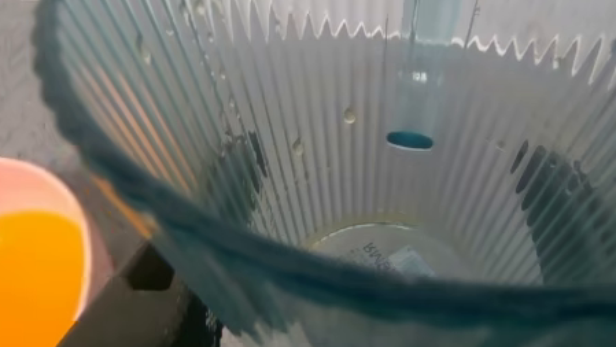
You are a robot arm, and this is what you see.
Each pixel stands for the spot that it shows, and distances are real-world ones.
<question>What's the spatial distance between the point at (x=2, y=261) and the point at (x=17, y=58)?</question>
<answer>The distance is about 0.196 meters.</answer>
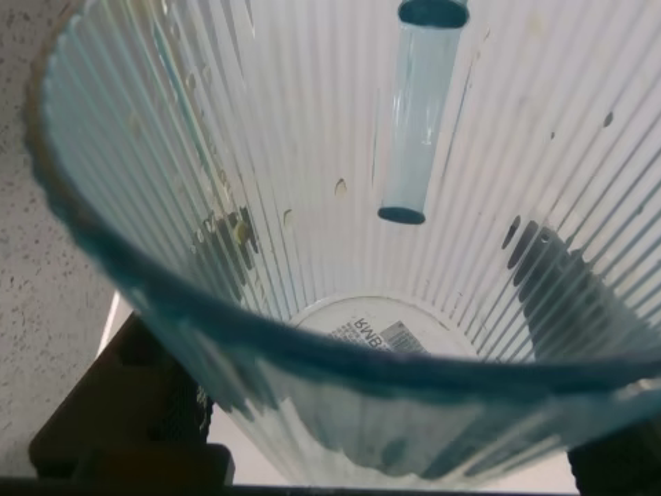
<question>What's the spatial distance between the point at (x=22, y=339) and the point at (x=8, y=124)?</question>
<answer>The distance is about 0.139 meters.</answer>
